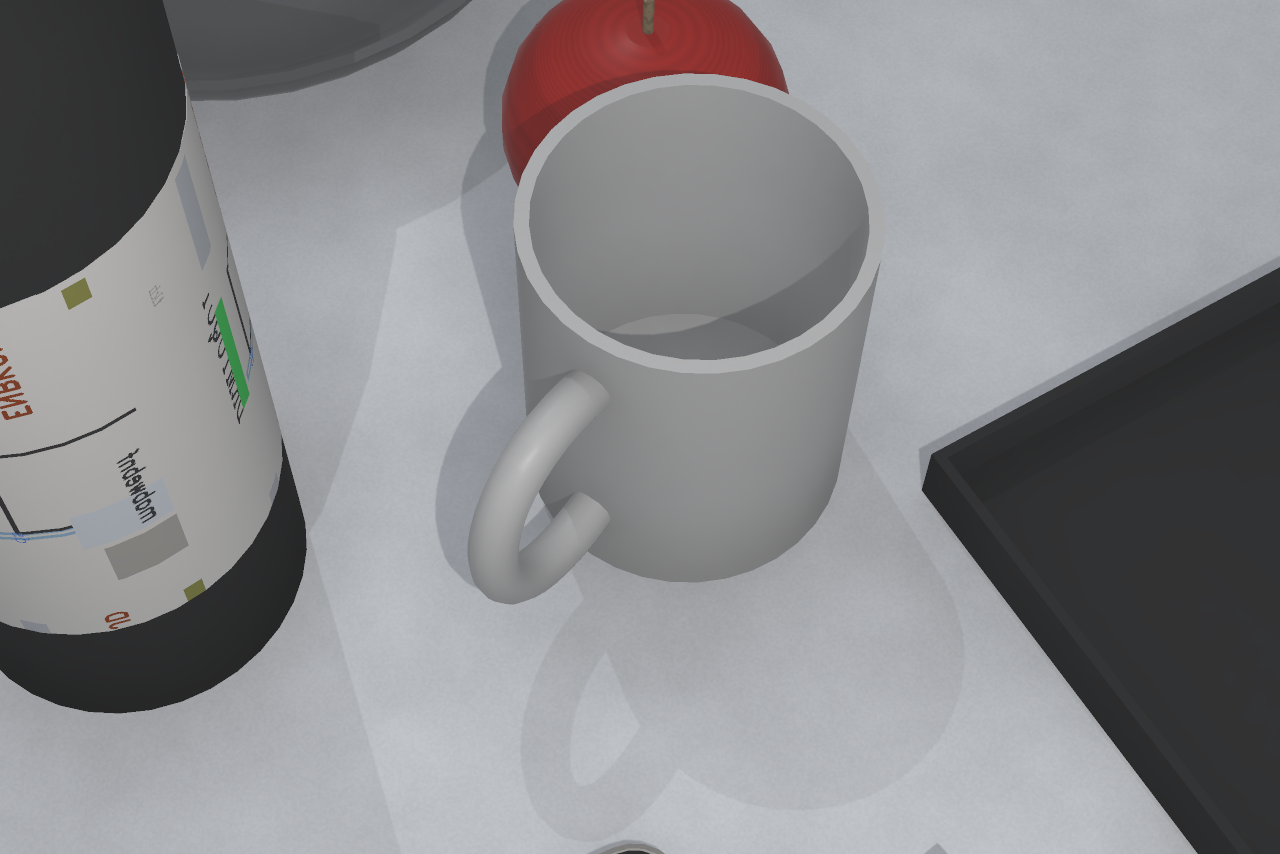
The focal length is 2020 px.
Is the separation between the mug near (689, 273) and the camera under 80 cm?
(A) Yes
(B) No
(A)
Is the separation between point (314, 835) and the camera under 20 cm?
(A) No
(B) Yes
(A)
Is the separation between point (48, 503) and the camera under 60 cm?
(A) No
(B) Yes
(B)
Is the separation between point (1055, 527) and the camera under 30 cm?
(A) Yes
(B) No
(B)
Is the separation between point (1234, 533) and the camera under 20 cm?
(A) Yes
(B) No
(B)
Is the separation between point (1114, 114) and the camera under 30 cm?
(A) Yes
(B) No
(B)
